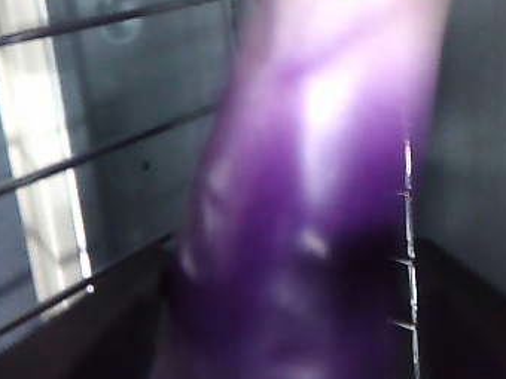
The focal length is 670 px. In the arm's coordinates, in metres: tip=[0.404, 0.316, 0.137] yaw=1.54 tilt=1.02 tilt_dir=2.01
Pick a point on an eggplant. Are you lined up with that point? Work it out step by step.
Eggplant: pixel (314, 180)
Where the gripper would land if lowered straight down: (294, 264)
Gap right in the image: about -0.011 m, after correcting for the viewing angle (in raw pixels, the point is right of the landing spot)
Gap up in the image: about 0.017 m
Image right, in the arm's axes = (cos(yaw), sin(yaw)) = (cos(1.54), sin(1.54)) = (0.031, 1.000)
Image up, in the arm's axes = (-sin(yaw), cos(yaw)) = (-1.000, 0.031)
Move = gap right * image right + gap up * image up = -0.011 * (0.031, 1.000) + 0.017 * (-1.000, 0.031) = (-0.017, -0.010) m
New position = tip + move = (0.404, 0.316) + (-0.017, -0.010) = (0.387, 0.306) m
Distance to move = sqrt((-0.017)^2 + (-0.010)^2) = 0.01972 m
Lined up (within 0.02 m)? 0.01972 < 0.02, so yes
